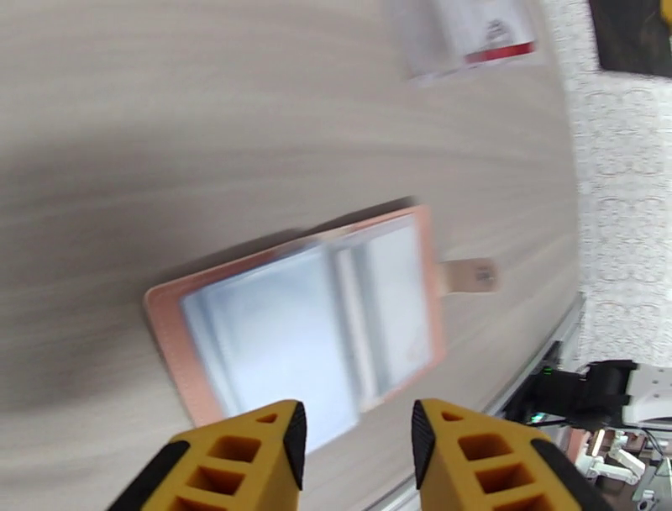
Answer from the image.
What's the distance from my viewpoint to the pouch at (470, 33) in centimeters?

20.1 centimeters.

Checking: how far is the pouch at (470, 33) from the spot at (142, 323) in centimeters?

25.9 centimeters.

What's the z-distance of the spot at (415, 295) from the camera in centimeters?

20.2 centimeters.

